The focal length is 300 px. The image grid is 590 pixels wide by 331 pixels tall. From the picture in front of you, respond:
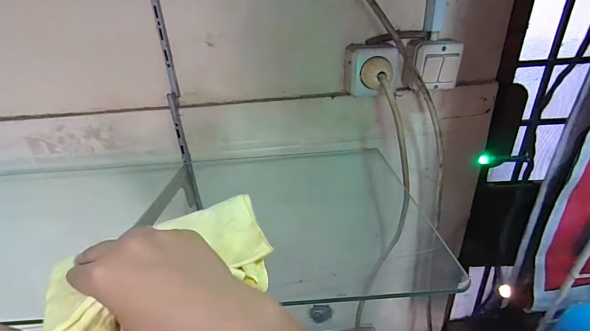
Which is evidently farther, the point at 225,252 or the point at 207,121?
the point at 207,121

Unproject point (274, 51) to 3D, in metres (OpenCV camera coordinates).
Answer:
(-0.028, -0.158, 0.409)

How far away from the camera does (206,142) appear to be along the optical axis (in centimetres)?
43.4

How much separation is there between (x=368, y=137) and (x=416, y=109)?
0.08 m

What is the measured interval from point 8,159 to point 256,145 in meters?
0.37

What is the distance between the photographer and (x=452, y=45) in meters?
0.35

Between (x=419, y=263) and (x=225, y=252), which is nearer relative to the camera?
(x=225, y=252)

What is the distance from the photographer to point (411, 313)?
61.4 centimetres

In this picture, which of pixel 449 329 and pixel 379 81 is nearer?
pixel 379 81

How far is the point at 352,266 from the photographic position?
1.761ft

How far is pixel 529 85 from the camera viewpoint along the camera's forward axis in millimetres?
488

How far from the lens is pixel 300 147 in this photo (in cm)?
43.6

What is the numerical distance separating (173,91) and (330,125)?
0.22 metres

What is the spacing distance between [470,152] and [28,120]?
25.15 inches

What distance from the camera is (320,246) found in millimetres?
549

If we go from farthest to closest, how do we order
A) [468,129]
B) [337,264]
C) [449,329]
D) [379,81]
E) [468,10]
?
[449,329] > [337,264] > [468,129] > [468,10] > [379,81]

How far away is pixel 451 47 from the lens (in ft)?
1.17

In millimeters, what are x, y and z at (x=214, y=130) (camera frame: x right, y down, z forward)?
(-116, -51, 426)

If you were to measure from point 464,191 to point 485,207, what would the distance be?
0.16m

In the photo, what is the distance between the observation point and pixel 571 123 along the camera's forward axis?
0.23 meters

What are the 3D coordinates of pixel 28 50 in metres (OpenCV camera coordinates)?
(-0.406, -0.176, 0.451)

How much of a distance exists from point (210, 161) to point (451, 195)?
0.38m

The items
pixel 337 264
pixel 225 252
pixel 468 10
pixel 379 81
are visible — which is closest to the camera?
pixel 225 252
